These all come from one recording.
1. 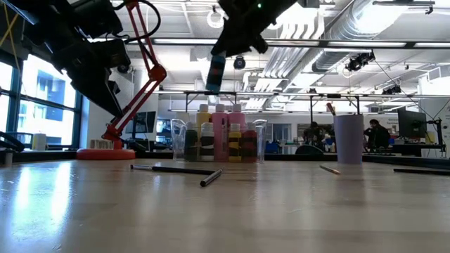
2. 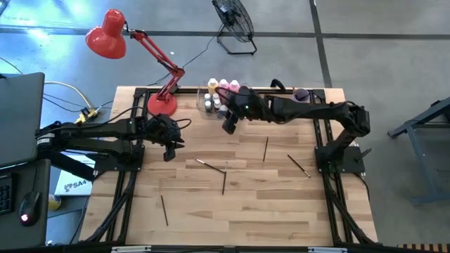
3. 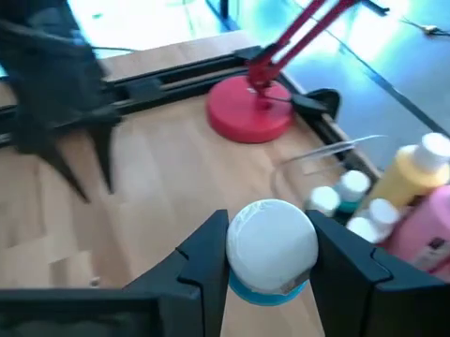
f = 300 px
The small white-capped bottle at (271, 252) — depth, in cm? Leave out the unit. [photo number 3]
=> 8.8
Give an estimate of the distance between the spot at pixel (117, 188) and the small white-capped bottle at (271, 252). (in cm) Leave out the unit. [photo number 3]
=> 37.6
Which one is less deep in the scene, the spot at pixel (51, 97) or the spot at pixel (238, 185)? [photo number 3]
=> spot at pixel (51, 97)
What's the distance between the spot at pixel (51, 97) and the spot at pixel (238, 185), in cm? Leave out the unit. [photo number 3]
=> 24.7
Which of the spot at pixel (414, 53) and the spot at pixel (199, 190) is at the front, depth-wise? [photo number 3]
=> spot at pixel (199, 190)
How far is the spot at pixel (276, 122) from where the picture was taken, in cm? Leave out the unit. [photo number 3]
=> 46.9
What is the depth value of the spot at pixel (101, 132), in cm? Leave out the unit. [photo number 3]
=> 28.8
